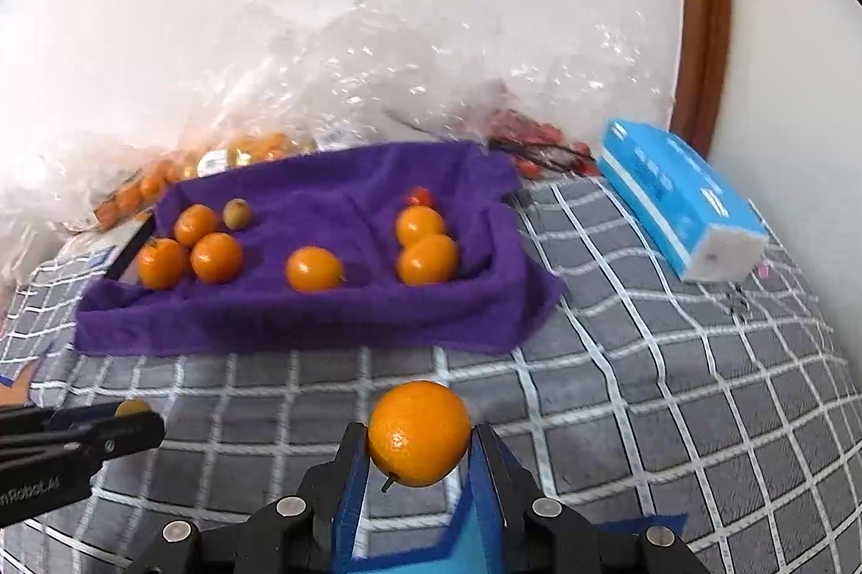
If the image were rotated 180 degrees, which side of the blue tissue pack @ [679, 208] would the round orange mandarin @ [420, 432] be on, left or right?
[a] right
[b] left
Answer: a
Which of the blue tissue pack @ [679, 208] or the round orange mandarin @ [420, 432] could the wrist camera touch with a shorter straight move?
[a] the blue tissue pack
[b] the round orange mandarin
Answer: b
If the picture were gradually cropped from its left side, which of the round orange mandarin @ [420, 432] or the blue tissue pack @ [679, 208] would survive longer?
[a] the round orange mandarin
[b] the blue tissue pack
Answer: b
